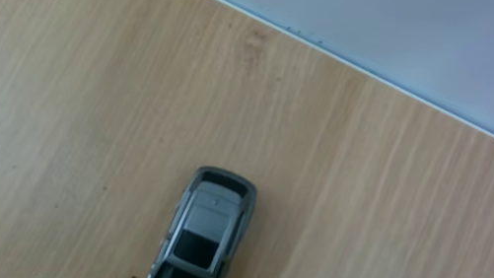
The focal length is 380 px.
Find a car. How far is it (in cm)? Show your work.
Location: (195, 256)
Edge pixels: (161, 242), (228, 270)
Apparent size = √((228 − 161)² + (270 − 242)²) = 73 px
Real size ≈ 2.6 cm
Distance from the camera = focal length × real size / apparent size = 380 × 2.6 / 73 = 13.5 cm
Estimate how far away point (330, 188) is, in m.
0.154
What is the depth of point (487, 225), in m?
0.151
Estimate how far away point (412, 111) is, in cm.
15.7
